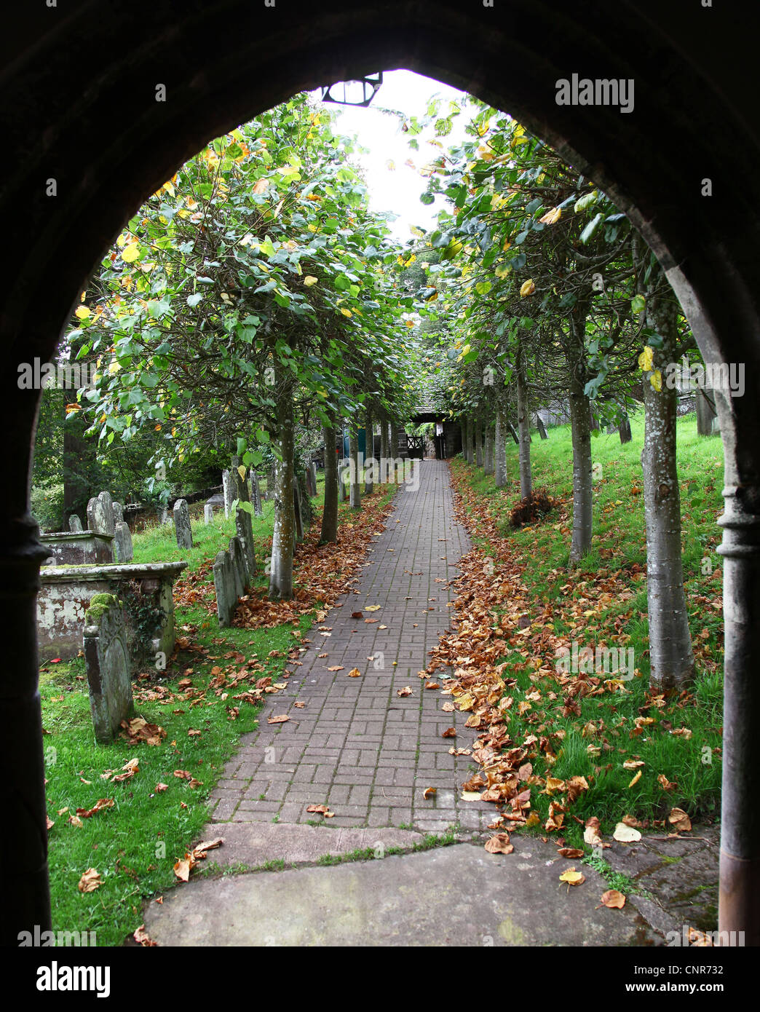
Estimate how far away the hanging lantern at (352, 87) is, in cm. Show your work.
Opposite edges: (321, 99), (381, 85)
Actual span ~ 28.9 cm
Span in pixels = sqrt((381 - 321)**2 + (99 - 85)**2) = 62 px
Focal length ~ 590 px
Depth = focal length * actual span / span in pixels = 590 * 28.9 / 62 = 275.0 cm
